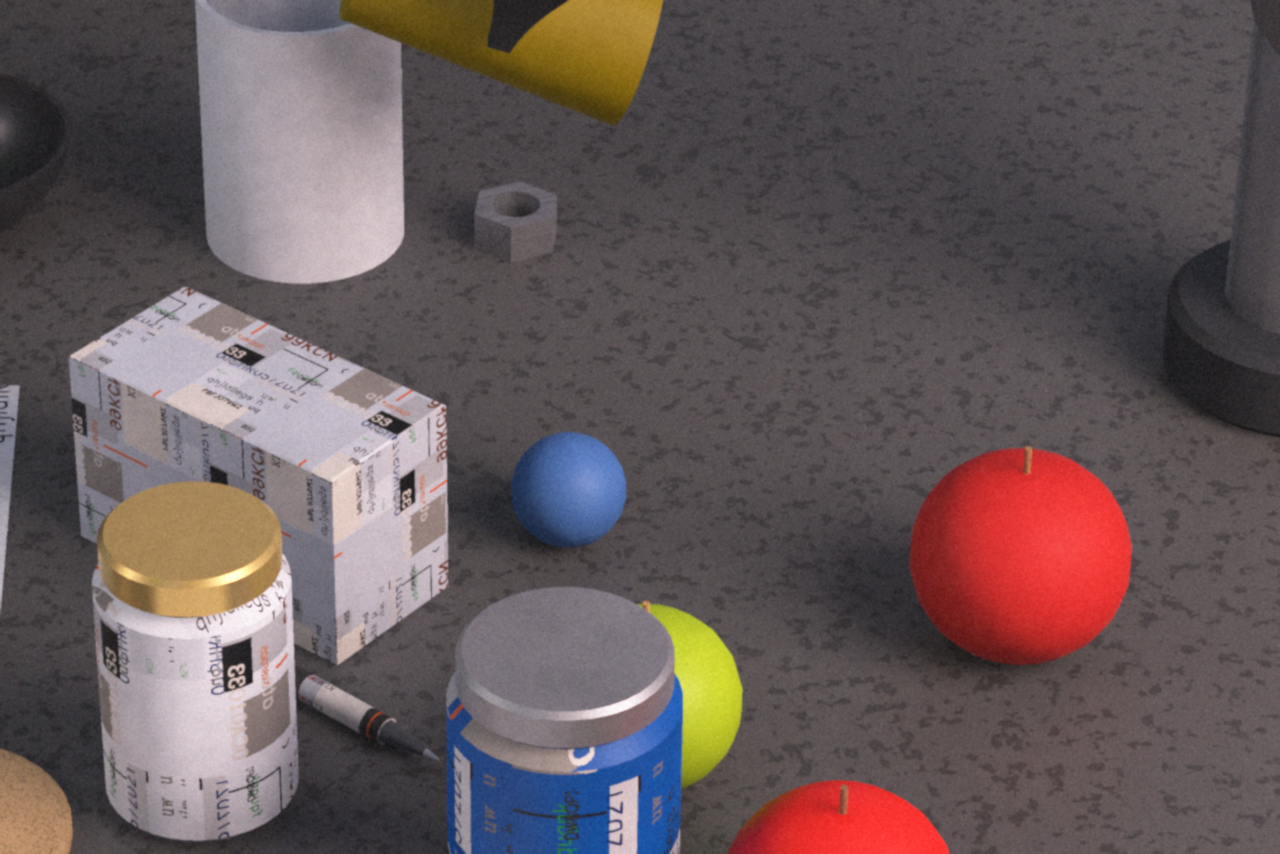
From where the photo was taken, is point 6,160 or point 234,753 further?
point 6,160

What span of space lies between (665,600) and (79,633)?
0.699 feet

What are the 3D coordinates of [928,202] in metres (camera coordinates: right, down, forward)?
(0.121, -0.094, 1.845)

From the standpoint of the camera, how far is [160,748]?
4.797ft

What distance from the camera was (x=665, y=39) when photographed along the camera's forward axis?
6.425 feet

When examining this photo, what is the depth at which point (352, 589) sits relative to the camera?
1563 millimetres

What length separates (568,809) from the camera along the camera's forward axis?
139.0cm

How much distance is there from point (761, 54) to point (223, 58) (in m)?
0.30

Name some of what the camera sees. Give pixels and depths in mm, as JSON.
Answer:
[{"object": "jar", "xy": [564, 728], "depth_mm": 1376}, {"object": "box", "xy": [277, 446], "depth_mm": 1545}]

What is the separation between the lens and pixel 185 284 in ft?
5.85

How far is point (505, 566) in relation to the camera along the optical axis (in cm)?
162.5

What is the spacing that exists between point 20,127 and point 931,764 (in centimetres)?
53.4

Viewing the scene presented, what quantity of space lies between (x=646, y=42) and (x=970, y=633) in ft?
0.84

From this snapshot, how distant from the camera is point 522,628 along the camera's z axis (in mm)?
1410

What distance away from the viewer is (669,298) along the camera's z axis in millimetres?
1780

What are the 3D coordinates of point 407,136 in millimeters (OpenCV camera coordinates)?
(-100, -124, 1885)

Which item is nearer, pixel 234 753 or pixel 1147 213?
pixel 234 753
